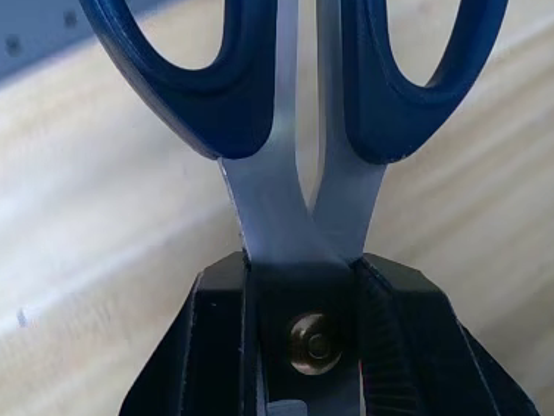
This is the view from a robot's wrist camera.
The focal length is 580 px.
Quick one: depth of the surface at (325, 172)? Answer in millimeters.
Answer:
Approximately 90 millimeters
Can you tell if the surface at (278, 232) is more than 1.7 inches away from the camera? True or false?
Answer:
True
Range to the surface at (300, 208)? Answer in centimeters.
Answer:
Approximately 9.0 centimeters
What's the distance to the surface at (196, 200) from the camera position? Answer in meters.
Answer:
Approximately 0.216 meters
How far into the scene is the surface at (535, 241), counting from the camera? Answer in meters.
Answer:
Approximately 0.200 meters
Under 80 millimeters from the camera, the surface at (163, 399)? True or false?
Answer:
True
